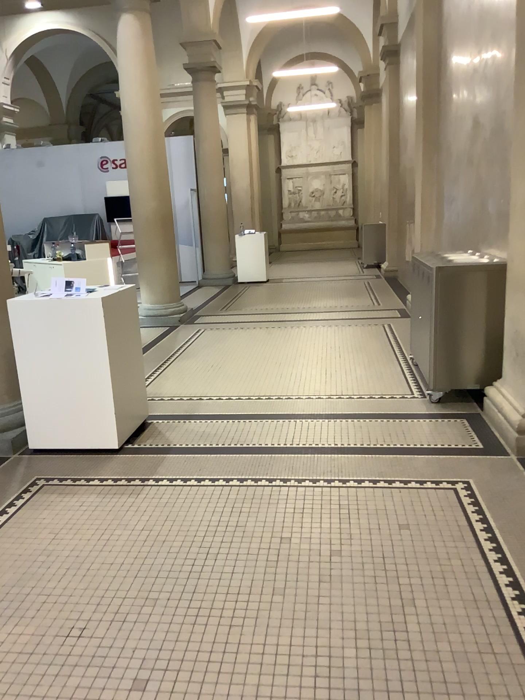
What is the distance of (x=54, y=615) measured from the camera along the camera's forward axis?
2189 mm

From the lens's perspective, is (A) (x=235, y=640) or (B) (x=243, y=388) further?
(B) (x=243, y=388)

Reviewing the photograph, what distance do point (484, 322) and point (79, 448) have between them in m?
2.86

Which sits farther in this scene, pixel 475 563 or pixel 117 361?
pixel 117 361

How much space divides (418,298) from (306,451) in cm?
150

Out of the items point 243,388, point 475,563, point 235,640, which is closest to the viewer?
point 235,640

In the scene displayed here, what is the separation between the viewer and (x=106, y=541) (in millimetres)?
2668

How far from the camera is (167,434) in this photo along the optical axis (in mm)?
3934

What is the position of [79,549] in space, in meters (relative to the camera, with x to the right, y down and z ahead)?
(-0.82, 0.93, 2.61)

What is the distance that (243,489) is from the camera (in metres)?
3.13

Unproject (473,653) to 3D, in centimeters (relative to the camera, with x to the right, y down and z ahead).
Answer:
(70, 102, 191)

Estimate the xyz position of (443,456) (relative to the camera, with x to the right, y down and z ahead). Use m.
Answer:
(1.06, 0.67, 3.39)

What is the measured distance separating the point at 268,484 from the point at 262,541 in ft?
1.87

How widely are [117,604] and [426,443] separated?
6.94 ft

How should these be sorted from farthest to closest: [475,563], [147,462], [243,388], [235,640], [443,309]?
[243,388] > [443,309] > [147,462] > [475,563] > [235,640]

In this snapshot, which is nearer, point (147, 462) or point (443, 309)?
point (147, 462)

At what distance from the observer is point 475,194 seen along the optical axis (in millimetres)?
4828

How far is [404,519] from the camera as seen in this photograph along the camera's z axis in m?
2.73

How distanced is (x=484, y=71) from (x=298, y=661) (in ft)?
14.0

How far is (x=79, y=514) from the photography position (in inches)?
115

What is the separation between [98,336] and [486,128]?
3341 millimetres

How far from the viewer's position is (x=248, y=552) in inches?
99.8

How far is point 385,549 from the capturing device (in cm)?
250
